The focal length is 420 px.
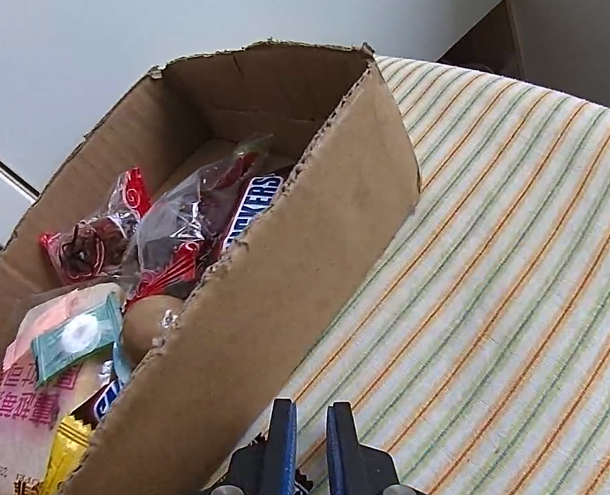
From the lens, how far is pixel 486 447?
0.331ft

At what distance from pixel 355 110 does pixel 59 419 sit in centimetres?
14.2

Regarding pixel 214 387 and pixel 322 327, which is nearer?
pixel 214 387

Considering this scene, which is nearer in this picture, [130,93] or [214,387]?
[214,387]

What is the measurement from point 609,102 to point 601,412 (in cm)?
61.9

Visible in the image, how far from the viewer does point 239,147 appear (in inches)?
7.98

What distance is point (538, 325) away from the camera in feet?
0.371

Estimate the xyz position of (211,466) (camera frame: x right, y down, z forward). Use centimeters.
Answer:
(-3.2, 7.4, 12.8)

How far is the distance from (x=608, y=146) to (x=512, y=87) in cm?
5.7

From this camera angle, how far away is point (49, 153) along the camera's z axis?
237 mm

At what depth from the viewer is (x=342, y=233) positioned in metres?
0.127

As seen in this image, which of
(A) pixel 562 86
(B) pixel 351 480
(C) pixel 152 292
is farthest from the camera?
(A) pixel 562 86

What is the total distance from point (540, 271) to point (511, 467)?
63 millimetres

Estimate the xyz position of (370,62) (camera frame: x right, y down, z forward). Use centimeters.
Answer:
(2.0, -5.8, 12.1)

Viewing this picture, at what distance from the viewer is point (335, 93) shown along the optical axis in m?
0.151

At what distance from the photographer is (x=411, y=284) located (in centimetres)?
14.3

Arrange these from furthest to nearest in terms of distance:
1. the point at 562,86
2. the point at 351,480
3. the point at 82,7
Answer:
the point at 562,86
the point at 82,7
the point at 351,480

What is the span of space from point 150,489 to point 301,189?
97mm

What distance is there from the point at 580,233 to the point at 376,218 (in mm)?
72

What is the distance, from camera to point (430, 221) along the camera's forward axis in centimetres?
15.4

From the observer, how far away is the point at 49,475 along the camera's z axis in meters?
0.110

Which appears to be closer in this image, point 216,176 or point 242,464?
point 242,464

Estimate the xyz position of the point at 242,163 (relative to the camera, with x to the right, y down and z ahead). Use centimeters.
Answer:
(-2.8, -3.8, 18.5)
